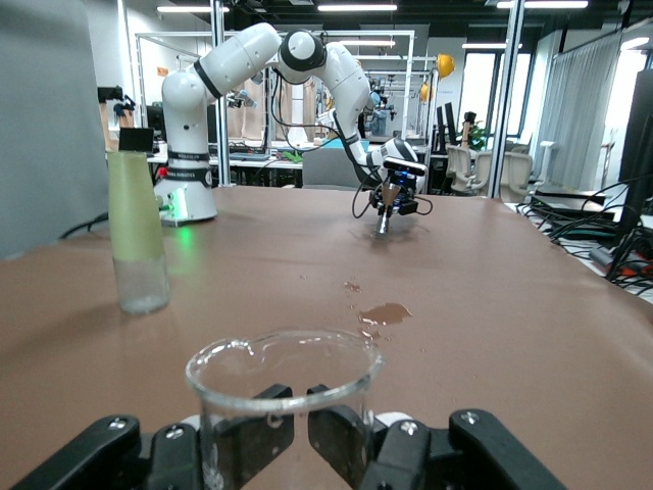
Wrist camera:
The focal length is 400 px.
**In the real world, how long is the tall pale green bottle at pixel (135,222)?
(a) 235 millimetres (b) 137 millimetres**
a

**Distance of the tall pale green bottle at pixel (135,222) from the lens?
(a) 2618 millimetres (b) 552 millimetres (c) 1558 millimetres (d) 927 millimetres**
b

